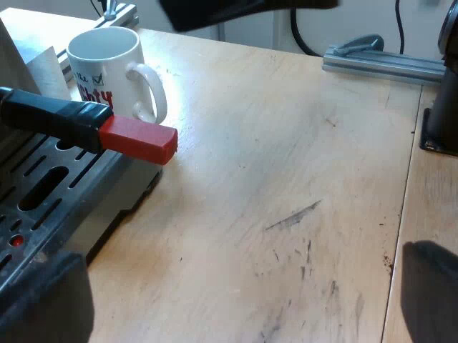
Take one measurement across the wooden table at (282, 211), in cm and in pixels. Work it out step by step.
True size: about 24.3 cm
Endpoints: (153, 191), (398, 229)
Size in the image = sqrt((398 - 153)^2 + (229 - 191)^2) = 248 px
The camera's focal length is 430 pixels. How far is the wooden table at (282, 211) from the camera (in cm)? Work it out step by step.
Distance = focal length * true size / size in the image = 430 * 24.3 / 248 = 42.1 cm
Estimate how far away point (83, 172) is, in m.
0.392
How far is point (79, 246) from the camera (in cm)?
35.4
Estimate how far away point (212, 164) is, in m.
0.479
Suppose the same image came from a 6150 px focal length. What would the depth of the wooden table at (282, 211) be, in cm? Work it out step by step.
Distance = focal length * true size / size in the image = 6150 * 24.3 / 248 = 602.6 cm
